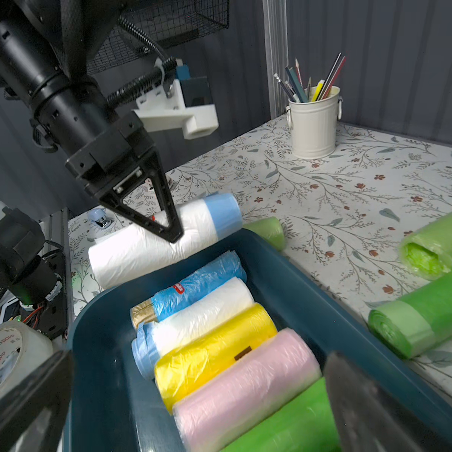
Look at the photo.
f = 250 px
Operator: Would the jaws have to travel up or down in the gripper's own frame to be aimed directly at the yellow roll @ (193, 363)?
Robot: down
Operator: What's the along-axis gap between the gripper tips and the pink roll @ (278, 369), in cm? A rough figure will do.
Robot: 8
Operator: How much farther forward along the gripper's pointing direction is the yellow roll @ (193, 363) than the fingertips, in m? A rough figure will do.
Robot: 0.10
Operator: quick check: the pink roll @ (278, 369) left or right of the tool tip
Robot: right
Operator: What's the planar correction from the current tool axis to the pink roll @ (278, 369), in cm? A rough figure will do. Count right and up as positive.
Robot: 7, -11
